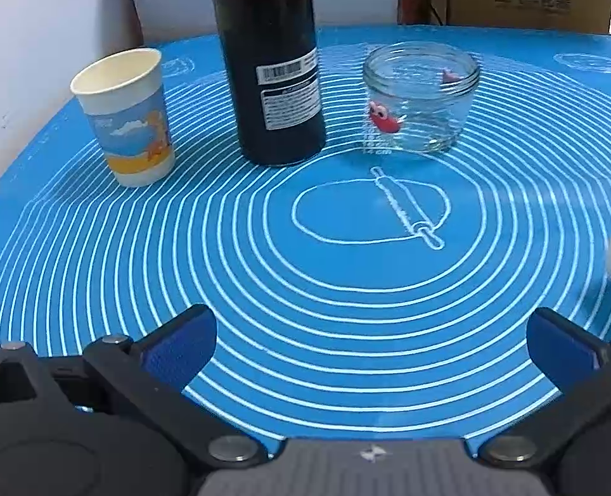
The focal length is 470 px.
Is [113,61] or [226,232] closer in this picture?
[226,232]

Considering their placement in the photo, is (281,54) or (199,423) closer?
(199,423)

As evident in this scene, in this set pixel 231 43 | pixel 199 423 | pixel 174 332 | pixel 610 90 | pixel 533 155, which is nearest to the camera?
pixel 199 423

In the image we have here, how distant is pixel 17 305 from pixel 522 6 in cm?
64.9

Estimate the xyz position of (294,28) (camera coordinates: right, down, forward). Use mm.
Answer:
(-10, -135, 272)

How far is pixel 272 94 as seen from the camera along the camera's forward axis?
0.296m

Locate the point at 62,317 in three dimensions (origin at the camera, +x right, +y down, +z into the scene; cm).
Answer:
(-14.6, 4.4, 25.5)

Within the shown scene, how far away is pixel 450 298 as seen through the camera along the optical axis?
0.772ft

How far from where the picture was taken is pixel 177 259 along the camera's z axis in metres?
0.281

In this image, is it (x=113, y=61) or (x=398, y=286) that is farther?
(x=113, y=61)

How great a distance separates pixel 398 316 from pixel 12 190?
1.124 ft

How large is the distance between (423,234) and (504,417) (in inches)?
4.78

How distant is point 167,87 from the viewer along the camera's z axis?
463 millimetres

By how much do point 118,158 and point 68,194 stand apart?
65 mm

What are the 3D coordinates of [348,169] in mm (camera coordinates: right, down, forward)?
(30, -54, 324)

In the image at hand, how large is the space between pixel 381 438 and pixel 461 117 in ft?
0.742

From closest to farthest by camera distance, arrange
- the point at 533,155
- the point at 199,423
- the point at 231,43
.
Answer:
the point at 199,423
the point at 231,43
the point at 533,155

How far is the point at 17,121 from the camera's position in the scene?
41.1 cm

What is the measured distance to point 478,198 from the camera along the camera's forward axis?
0.287m

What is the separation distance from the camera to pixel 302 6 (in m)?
0.269

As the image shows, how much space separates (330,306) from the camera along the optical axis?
9.55 inches

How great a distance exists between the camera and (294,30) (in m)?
0.273

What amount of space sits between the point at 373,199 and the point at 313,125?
2.81 inches
